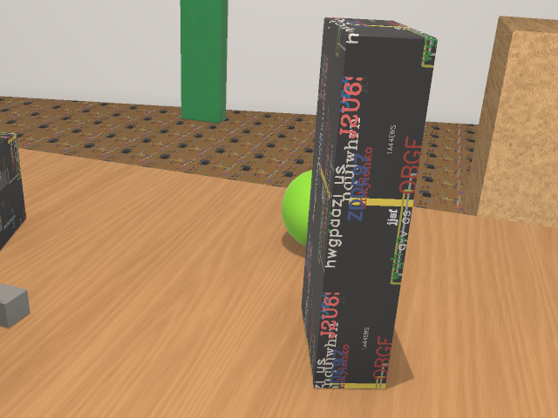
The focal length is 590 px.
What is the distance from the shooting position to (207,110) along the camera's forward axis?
3.247 metres

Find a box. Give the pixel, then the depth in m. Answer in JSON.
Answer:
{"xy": [362, 194], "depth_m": 0.268}

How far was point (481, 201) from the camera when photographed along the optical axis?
1404 mm

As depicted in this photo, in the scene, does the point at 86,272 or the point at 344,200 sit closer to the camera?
the point at 344,200

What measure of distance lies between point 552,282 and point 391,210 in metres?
0.224

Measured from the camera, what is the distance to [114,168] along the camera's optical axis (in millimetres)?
610

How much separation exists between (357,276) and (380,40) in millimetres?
110

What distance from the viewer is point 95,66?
3497 mm

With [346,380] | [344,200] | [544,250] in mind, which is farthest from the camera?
[544,250]

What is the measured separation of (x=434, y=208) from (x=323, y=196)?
204.1 centimetres

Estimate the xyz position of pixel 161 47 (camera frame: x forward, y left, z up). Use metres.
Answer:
(3.445, 0.681, 0.940)

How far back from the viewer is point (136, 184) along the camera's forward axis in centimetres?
57.1

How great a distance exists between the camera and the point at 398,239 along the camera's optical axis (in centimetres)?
27.7

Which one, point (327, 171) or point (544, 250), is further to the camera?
point (544, 250)

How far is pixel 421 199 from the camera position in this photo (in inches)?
91.78

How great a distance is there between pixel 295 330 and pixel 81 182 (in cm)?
30.6

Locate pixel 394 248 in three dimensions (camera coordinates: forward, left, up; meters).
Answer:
(0.279, -0.054, -0.019)

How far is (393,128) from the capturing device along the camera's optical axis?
0.841ft
